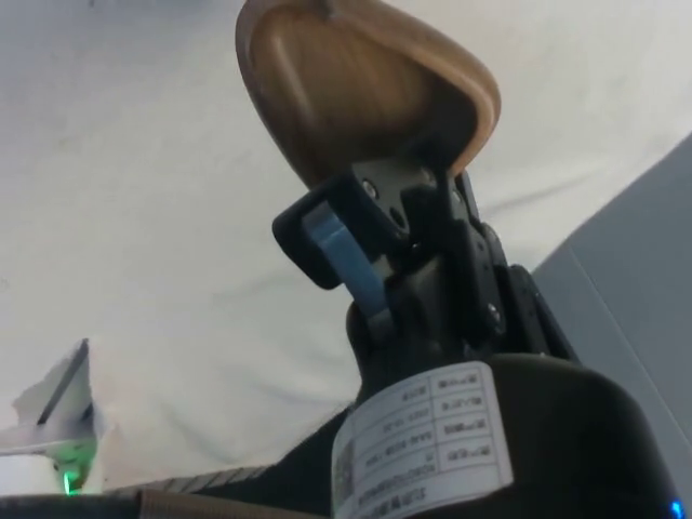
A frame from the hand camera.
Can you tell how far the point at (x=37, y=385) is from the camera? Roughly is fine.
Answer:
About 0.54 m from the camera.
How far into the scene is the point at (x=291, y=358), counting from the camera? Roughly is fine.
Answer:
Looks like 0.69 m.
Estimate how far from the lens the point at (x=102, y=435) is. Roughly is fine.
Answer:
0.61 m or so.
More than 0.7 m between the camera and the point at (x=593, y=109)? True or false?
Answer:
false
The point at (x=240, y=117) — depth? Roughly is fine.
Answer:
Estimated at 0.37 m.
